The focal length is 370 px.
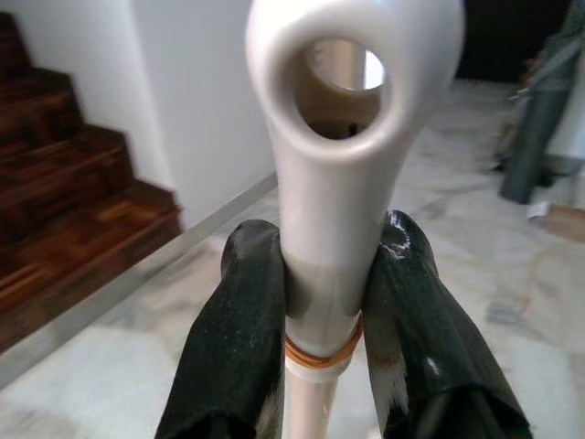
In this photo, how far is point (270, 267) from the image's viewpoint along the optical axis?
7.7 cm

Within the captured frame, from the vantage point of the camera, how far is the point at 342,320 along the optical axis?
0.09 metres

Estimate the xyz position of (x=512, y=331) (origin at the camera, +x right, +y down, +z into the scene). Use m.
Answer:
(0.563, 0.298, 0.974)

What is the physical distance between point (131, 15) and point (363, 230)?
1.00m

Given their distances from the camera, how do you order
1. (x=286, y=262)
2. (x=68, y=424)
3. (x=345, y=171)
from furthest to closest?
(x=68, y=424), (x=286, y=262), (x=345, y=171)

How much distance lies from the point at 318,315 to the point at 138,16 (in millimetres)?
1008

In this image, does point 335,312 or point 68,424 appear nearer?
point 335,312

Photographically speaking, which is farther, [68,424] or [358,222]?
[68,424]

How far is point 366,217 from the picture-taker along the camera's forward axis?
6.7cm

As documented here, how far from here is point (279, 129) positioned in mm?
61

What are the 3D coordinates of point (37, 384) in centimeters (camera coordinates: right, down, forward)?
(-61.0, 39.3, 87.5)

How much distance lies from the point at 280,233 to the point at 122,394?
95.7 cm

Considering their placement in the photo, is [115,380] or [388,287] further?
[115,380]

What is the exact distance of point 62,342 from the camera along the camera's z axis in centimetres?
95.4

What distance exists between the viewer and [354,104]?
0.205 ft

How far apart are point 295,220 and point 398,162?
22 mm

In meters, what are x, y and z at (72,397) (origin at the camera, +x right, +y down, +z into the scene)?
(-0.512, 0.412, 0.850)

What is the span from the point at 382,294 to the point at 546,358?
1.08 meters

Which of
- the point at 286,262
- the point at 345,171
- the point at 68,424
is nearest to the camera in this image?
the point at 345,171

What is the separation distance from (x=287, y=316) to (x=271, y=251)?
0.02 m

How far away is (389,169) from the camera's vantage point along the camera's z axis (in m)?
0.06

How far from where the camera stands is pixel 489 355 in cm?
6.2

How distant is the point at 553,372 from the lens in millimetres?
890
